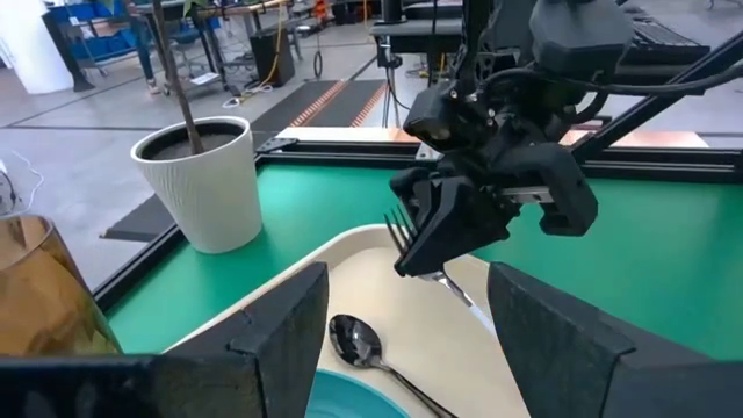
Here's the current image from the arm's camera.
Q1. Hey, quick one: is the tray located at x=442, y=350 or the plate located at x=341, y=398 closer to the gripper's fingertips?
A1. The plate

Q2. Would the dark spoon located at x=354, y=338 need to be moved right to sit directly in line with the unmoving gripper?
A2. Yep

